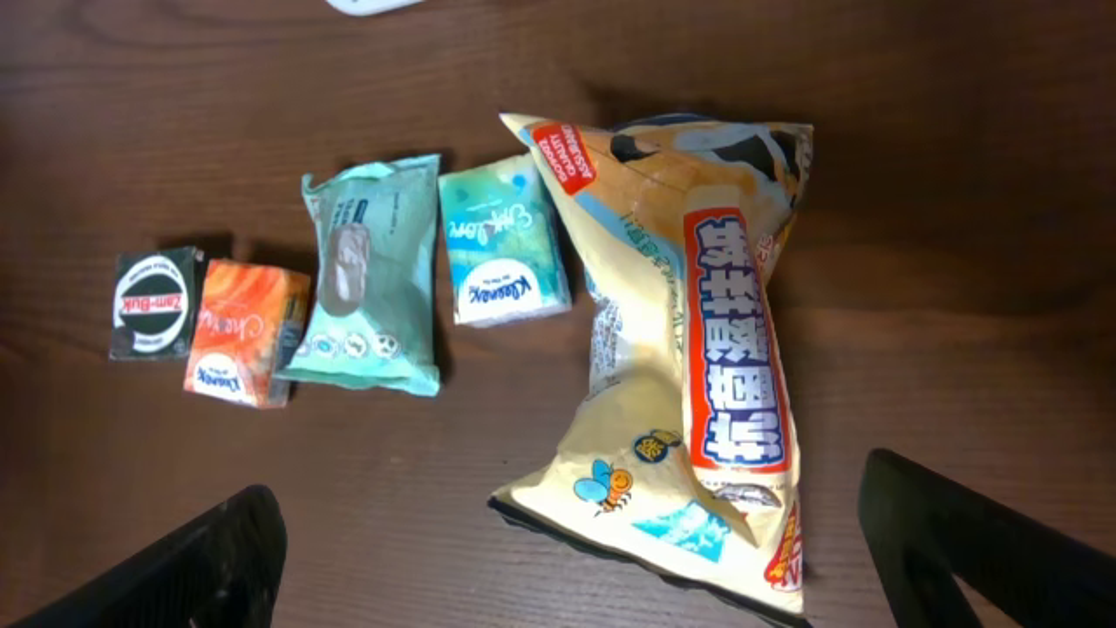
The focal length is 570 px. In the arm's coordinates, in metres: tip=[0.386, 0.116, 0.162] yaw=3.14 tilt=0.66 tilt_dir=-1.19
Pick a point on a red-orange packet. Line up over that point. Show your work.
Red-orange packet: pixel (253, 295)
Going straight down, the gripper lands at: (632, 468)
Error right in the image ≈ -0.202 m
Error up in the image ≈ 0.077 m
Image right, in the arm's axes = (cos(yaw), sin(yaw)) = (cos(3.14), sin(3.14)) = (-1.000, 0.002)
Image up, in the arm's axes = (-sin(yaw), cos(yaw)) = (-0.002, -1.000)
Move = error right × image right + error up × image up = -0.202 × (-1.000, 0.002) + 0.077 × (-0.002, -1.000) = (0.202, -0.077) m
Target = tip + move = (0.386, 0.116) + (0.202, -0.077) = (0.588, 0.039) m
Distance to move = √(0.202² + (-0.077)²) = 0.216 m
Lined up to begin with (within 0.02 m)? 0.216 ≥ 0.02, so no
